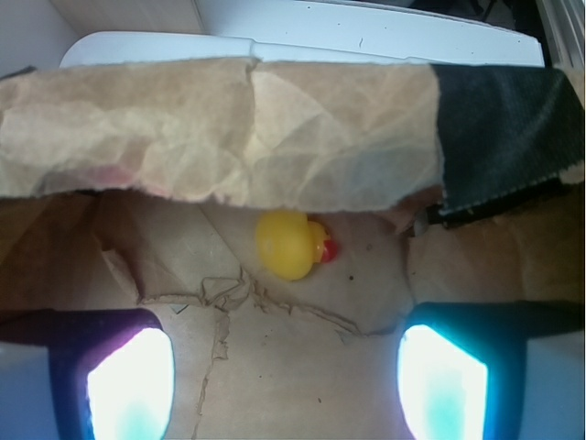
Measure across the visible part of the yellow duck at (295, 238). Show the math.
True size ~ 2.9 cm
Opposite edges: (261, 259), (319, 224)
Apparent size = sqrt((319 - 261)**2 + (259 - 224)**2) = 68 px
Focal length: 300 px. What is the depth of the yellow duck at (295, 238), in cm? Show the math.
Depth = focal length * true size / apparent size = 300 * 2.9 / 68 = 12.8 cm
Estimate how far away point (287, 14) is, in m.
0.166
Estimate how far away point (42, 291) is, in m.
0.133
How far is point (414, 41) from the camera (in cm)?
16.2
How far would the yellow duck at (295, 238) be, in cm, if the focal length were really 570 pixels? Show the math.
Depth = focal length * true size / apparent size = 570 * 2.9 / 68 = 24.3 cm
